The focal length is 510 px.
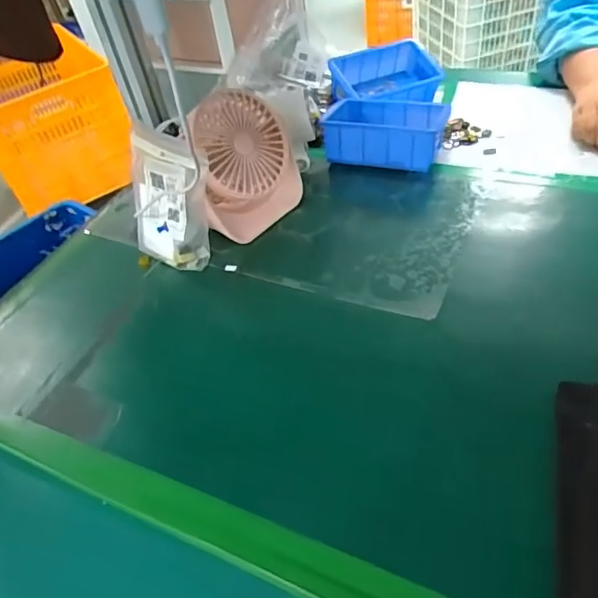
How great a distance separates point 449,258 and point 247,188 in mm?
218

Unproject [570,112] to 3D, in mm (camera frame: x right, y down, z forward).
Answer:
(355, -245, 672)

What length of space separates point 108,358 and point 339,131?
1.224 feet

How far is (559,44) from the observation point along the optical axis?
2.318 ft

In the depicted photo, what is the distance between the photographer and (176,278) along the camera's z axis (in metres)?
0.564

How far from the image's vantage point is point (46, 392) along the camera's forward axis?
456 millimetres

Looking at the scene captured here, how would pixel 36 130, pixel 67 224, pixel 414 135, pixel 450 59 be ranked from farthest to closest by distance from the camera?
pixel 450 59, pixel 36 130, pixel 67 224, pixel 414 135

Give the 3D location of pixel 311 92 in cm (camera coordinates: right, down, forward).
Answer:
(1.9, -30.5, 75.8)

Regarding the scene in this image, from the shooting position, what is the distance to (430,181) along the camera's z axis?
23.66 inches

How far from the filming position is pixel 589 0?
70.3 centimetres

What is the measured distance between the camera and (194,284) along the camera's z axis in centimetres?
56.5

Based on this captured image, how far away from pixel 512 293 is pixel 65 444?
42.5cm

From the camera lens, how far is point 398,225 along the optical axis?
0.564 metres

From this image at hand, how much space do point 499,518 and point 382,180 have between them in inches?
15.55

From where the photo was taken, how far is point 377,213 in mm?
591

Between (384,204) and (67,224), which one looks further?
(67,224)

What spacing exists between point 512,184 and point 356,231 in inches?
7.06

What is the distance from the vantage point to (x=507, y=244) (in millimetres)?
527

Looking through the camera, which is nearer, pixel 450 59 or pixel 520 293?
pixel 520 293

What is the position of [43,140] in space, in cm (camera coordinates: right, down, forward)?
(-83.2, -51.7, 167.6)

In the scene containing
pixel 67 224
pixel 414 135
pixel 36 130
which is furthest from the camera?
pixel 36 130

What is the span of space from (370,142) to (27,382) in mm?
457

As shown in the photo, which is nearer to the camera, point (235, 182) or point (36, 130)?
point (235, 182)
